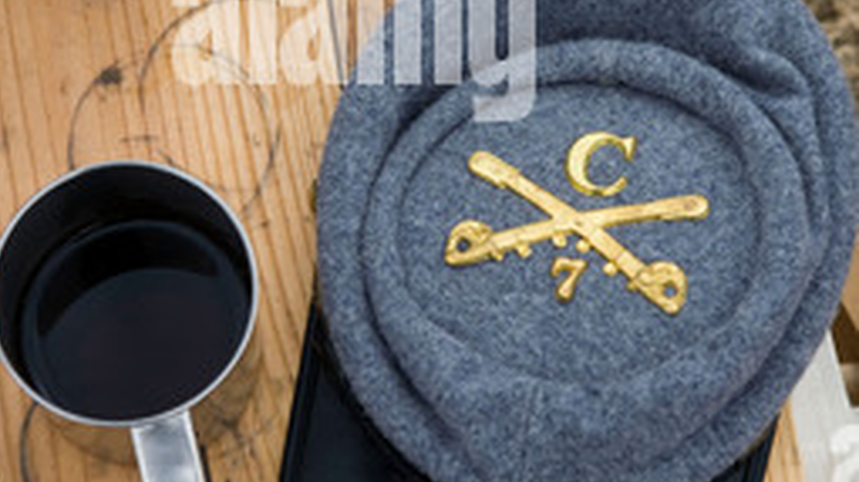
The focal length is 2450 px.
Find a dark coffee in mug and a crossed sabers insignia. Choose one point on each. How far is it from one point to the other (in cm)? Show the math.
Dark coffee in mug: at (133, 318), depth ≈ 97.2 cm
Crossed sabers insignia: at (577, 224), depth ≈ 91.5 cm
Gap in the image plane ≈ 17.6 cm
Depth gap = 97.2 - 91.5 = 5.7 cm
Distance = √(gap in the image plane² + depth gap²) = √(17.6² + 5.7²) = 18.5 cm
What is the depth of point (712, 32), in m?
0.947
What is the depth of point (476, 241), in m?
0.924
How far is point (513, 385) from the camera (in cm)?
89.0
